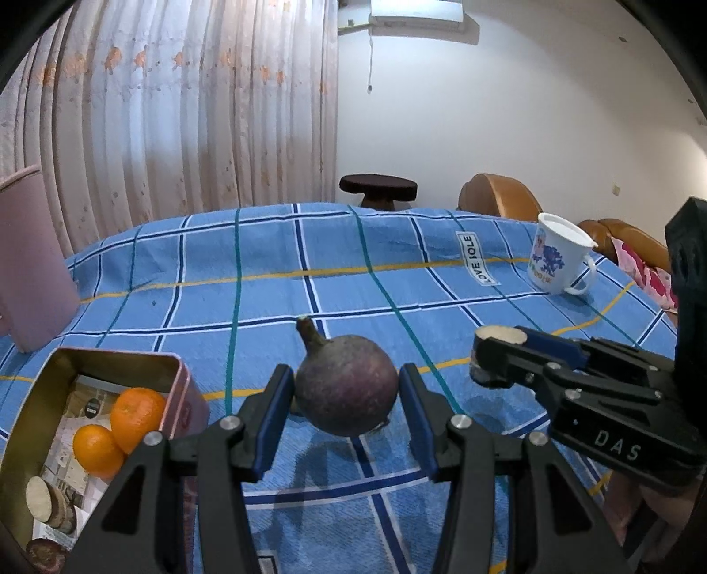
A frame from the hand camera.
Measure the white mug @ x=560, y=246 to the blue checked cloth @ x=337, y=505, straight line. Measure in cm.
approximately 38.0 centimetres
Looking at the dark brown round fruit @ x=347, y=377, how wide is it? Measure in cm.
approximately 4.4 centimetres
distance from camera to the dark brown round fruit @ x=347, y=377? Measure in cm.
approximately 10.4 centimetres
